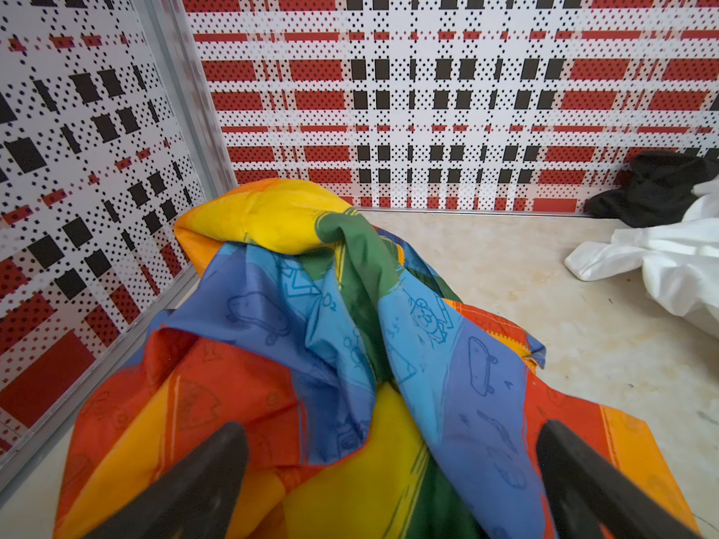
**Report the point-to-point distance between the point at 716,183 and the point at 670,121. I need it in cm. Tell me briefly.**
Roughly 13.2 cm in a straight line.

**Find the distance between the point at 716,183 and the camera. I need it in cm. Tell me briefly.**
About 29.2 cm from the camera.

**Could you tell me how far apart the point at 282,149 and the point at 702,119 really are in cm? Tell me briefly.**
Roughly 59.2 cm in a straight line.

